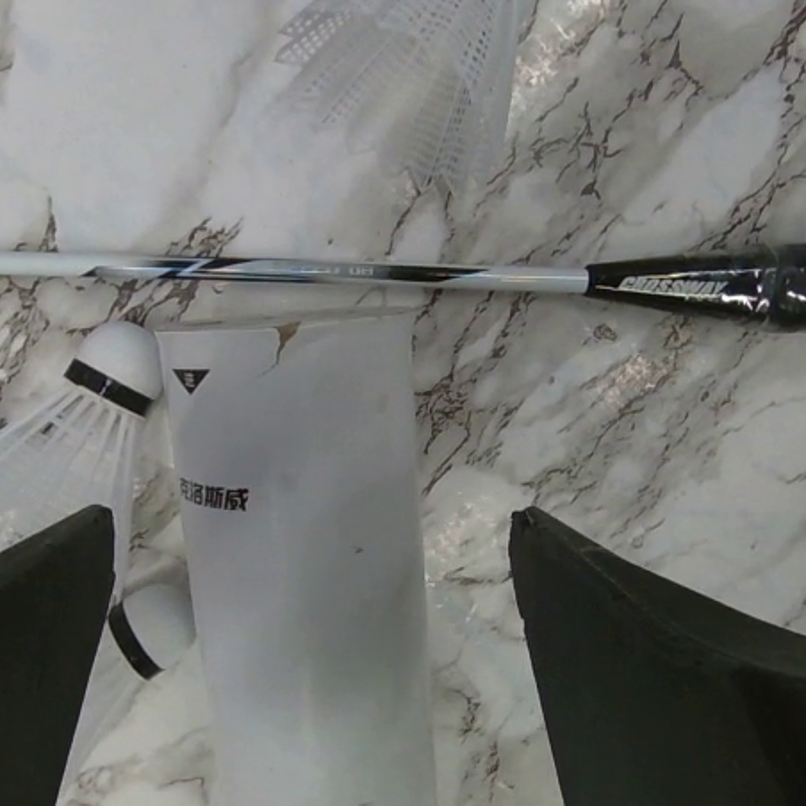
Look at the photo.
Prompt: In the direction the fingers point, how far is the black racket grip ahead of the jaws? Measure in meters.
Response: 0.073 m

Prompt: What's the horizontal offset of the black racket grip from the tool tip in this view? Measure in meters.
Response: 0.131 m right

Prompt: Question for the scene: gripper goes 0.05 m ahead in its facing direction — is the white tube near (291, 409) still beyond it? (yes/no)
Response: no

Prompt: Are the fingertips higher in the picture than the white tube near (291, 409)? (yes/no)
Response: no

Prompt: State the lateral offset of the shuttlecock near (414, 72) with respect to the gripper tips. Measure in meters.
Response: 0.028 m right

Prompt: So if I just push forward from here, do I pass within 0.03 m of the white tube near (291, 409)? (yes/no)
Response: yes

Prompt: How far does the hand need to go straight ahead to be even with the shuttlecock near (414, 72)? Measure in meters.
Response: 0.130 m

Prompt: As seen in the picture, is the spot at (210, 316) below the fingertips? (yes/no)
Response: no

